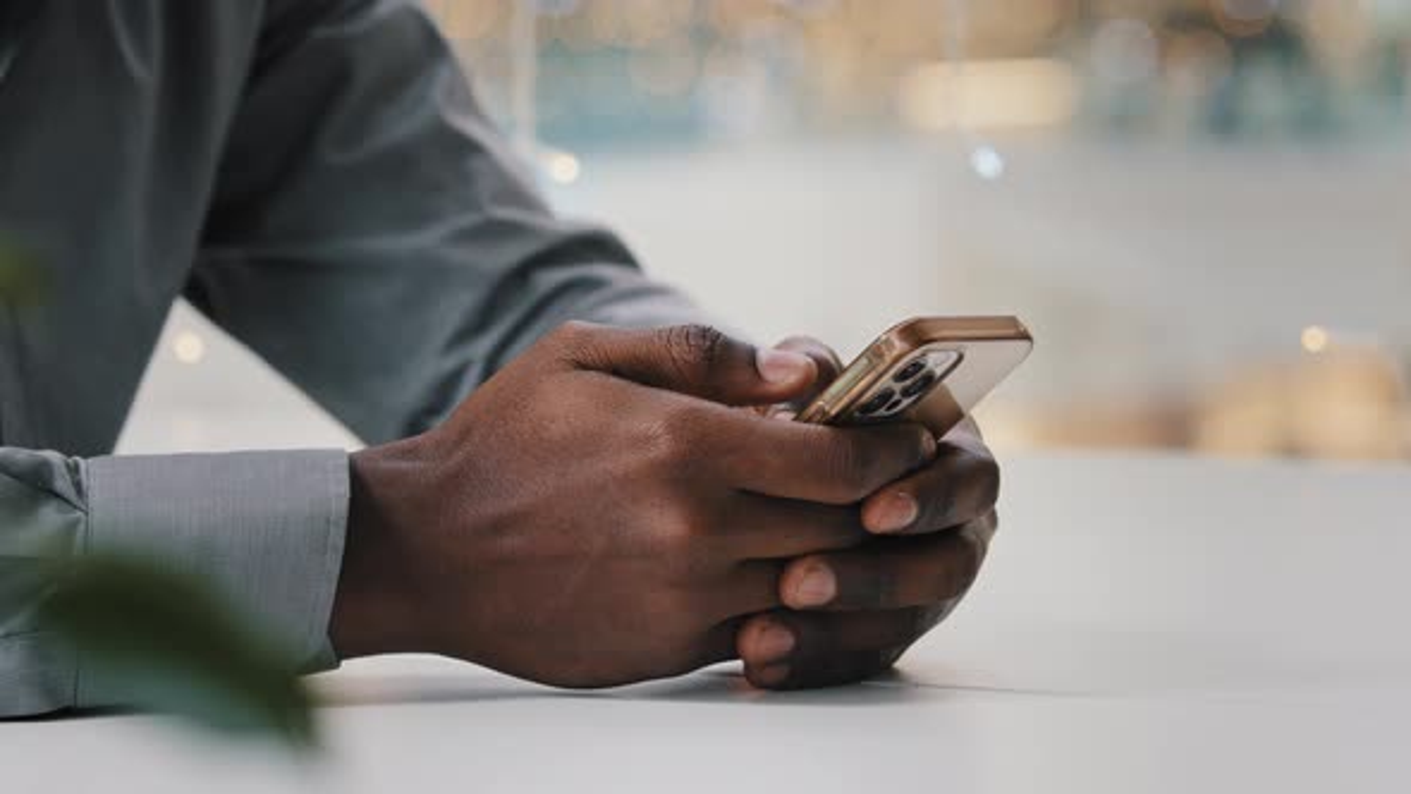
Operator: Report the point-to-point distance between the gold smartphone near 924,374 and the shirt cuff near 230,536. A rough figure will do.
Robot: Close to 0.19 m.
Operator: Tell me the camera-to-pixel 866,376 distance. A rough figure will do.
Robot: I'd say 0.72 m.
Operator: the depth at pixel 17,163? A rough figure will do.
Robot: The camera is 0.99 m from pixel 17,163.
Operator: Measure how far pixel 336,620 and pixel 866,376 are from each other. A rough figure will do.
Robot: Just about 0.16 m.
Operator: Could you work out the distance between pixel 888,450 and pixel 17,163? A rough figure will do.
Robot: Around 0.39 m, point to point.
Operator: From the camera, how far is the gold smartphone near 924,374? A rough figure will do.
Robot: I'd say 0.73 m.
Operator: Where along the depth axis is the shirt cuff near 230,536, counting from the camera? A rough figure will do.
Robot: That's 0.72 m.
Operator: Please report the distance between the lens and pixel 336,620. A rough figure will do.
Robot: The depth is 0.74 m.
